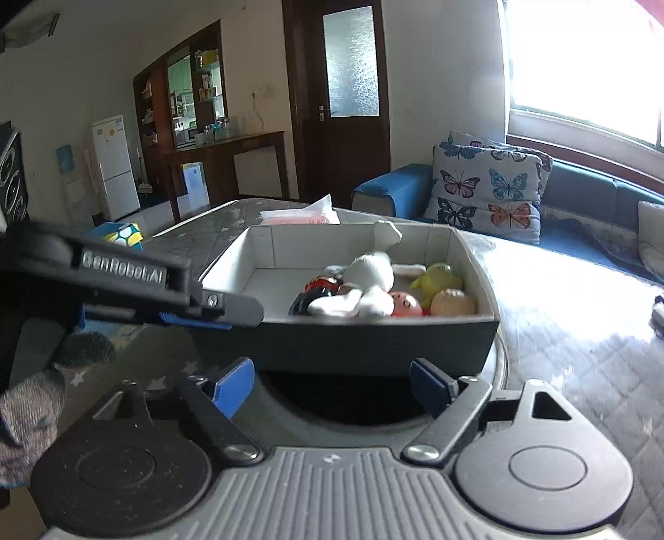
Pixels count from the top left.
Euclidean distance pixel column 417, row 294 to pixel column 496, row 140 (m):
1.71
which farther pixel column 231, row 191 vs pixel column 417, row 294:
pixel column 231, row 191
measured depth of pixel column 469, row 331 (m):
0.21
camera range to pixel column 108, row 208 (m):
2.95
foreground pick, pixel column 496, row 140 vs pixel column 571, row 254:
pixel column 571, row 254
